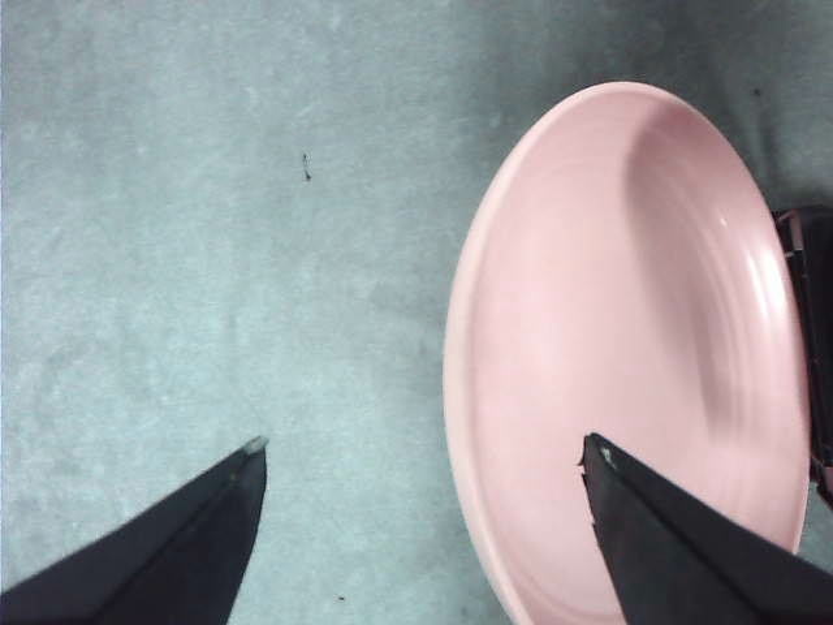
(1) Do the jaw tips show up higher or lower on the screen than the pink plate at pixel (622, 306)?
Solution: lower
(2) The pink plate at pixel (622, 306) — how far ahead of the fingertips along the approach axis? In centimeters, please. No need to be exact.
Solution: 12
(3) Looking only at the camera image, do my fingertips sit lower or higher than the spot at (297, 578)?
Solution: higher
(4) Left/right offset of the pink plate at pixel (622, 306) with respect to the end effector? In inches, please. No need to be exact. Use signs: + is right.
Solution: +3
